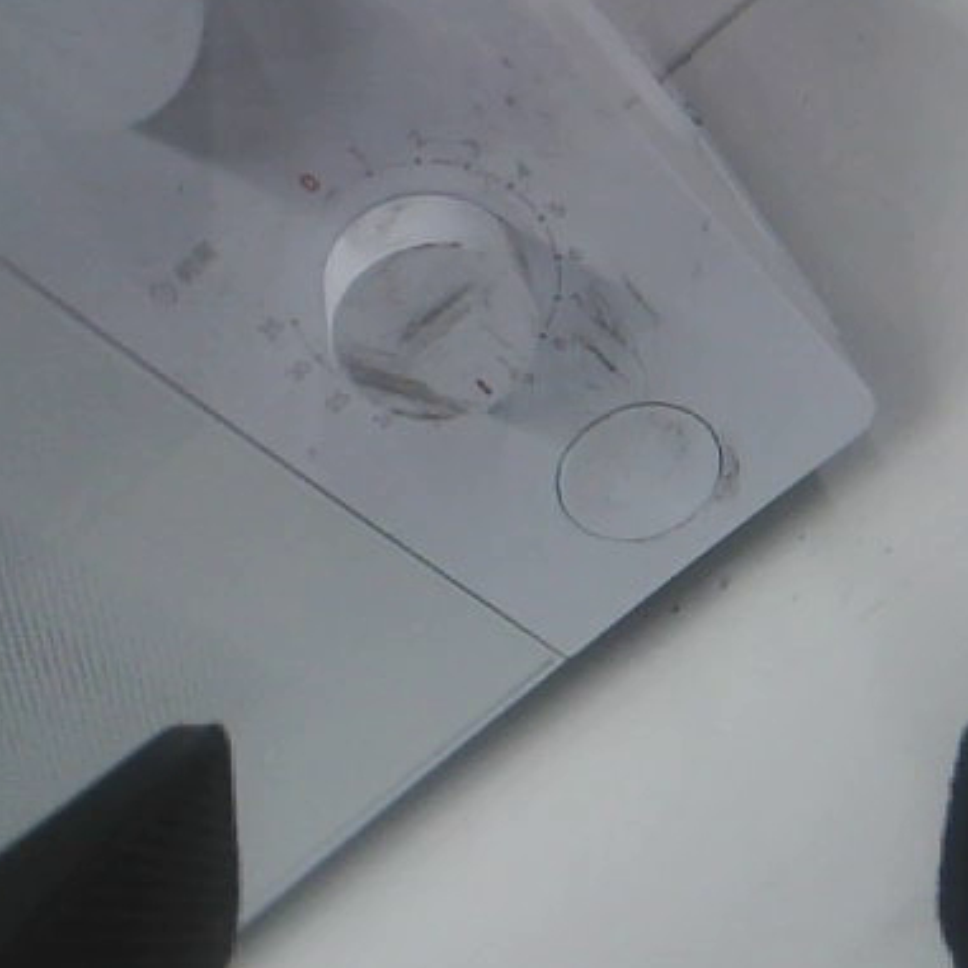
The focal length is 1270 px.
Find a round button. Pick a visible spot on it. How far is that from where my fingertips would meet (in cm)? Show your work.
Where the fingertips would meet: at (589, 816), depth ≈ 12.0 cm
Round button: at (641, 471), depth ≈ 26.4 cm
Forward = object depth − fingertip depth = 26.4 − 12.0 = 14.4 cm
Right of the fingertips ≈ 1.1 cm
Down from the fingertips ≈ -3.4 cm
Total distance = √(forward² + right² + down²) = √(14.4² + 1.1² + (-3.4)²) = 14.8 cm
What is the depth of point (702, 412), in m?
0.259
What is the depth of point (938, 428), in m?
0.281
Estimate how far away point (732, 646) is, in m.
0.285
